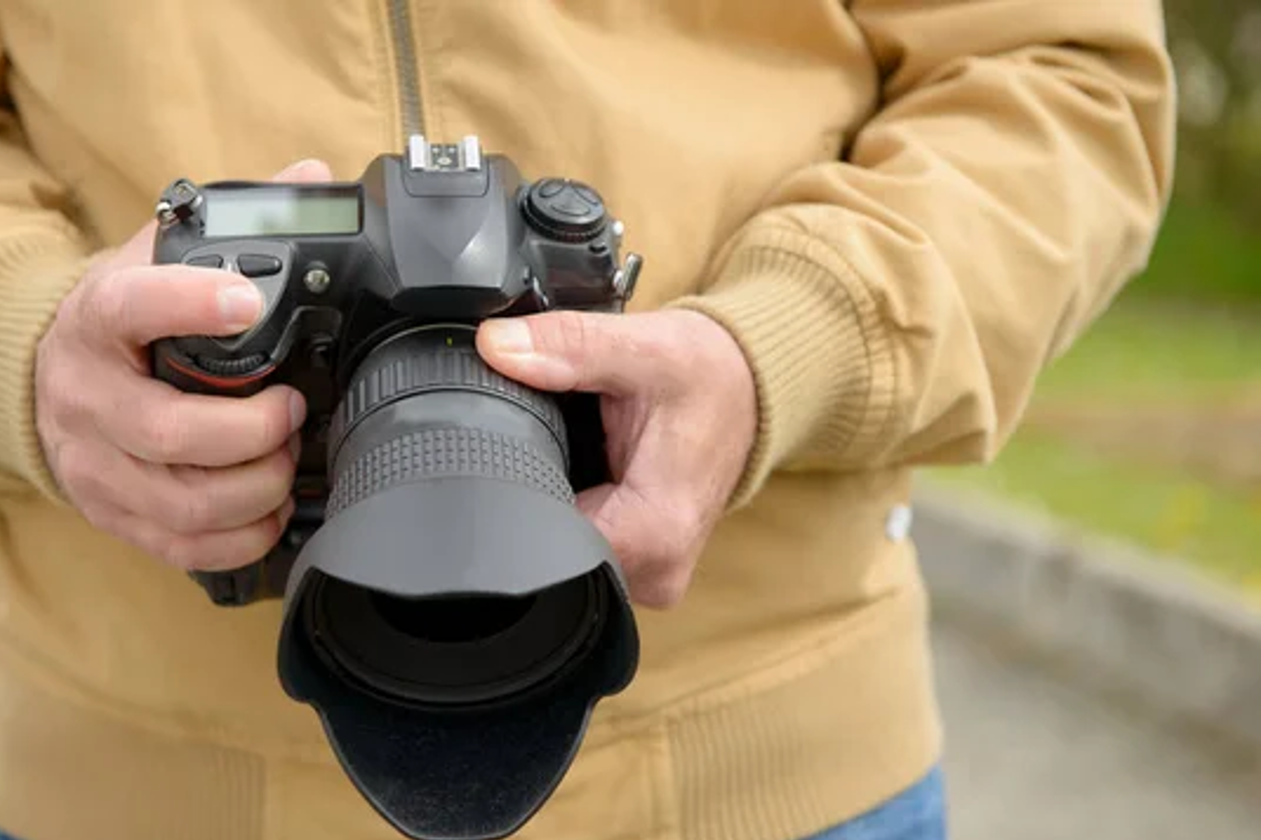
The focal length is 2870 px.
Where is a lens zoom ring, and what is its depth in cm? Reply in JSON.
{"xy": [448, 464], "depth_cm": 81.5}
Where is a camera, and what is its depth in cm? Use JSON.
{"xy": [426, 469], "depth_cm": 81.4}
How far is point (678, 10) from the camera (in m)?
1.01
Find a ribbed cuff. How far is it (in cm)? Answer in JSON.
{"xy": [803, 354], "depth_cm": 92.8}
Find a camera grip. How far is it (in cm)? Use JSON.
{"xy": [227, 387], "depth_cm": 86.2}
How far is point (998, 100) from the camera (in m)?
1.01
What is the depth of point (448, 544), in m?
0.79
